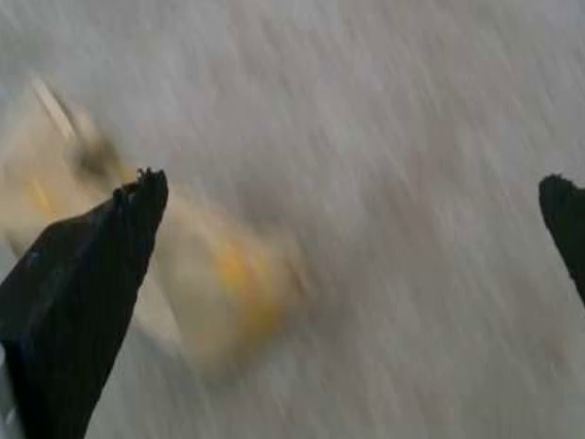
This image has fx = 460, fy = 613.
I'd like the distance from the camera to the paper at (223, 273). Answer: 28.7 centimetres
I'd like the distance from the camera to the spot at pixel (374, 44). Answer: 39.1 centimetres
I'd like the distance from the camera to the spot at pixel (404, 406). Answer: 26.6 centimetres
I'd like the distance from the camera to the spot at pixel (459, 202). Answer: 31.8 centimetres
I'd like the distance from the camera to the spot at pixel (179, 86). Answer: 38.8 centimetres
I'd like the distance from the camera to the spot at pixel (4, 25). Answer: 45.0 centimetres
